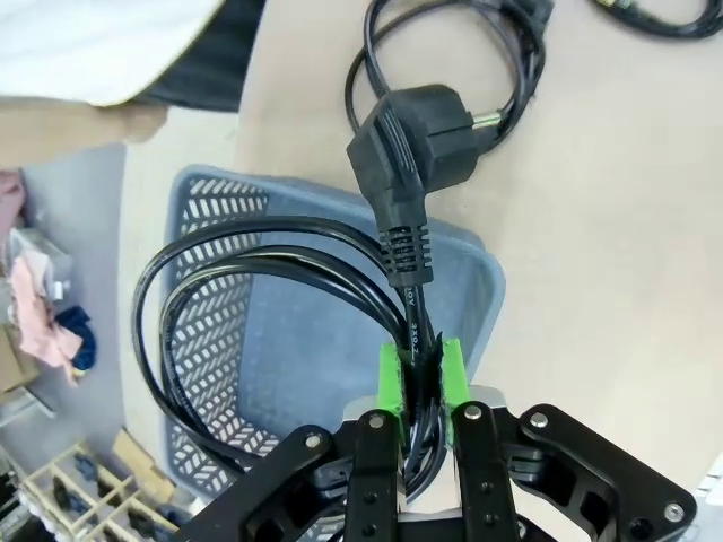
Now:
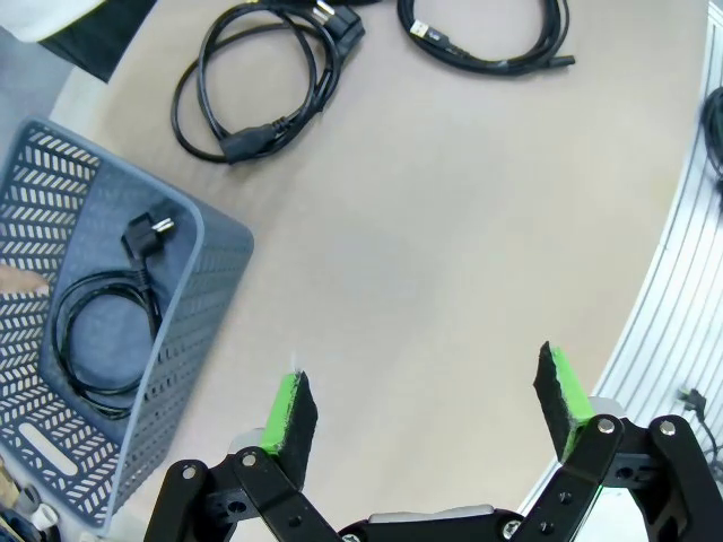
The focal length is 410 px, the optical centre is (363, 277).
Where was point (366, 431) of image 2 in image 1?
[606, 412]
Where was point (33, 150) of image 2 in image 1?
[197, 202]
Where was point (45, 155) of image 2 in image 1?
[212, 201]
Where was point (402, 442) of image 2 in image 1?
[636, 415]
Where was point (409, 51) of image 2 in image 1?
[598, 17]
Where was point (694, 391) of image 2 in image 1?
out of view
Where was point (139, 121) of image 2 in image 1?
[305, 132]
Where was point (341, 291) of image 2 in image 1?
[582, 285]
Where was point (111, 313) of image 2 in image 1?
[324, 344]
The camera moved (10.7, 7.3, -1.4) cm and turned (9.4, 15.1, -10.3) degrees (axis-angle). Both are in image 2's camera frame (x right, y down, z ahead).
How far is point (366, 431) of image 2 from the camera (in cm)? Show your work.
Match in image 1: (606, 412)
Lens distortion: too large to triangulate
Estimated depth ≈ 35.7 cm
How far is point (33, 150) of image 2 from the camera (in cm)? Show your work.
Match in image 1: (197, 202)
Lens distortion: too large to triangulate
Estimated depth ≈ 26.3 cm
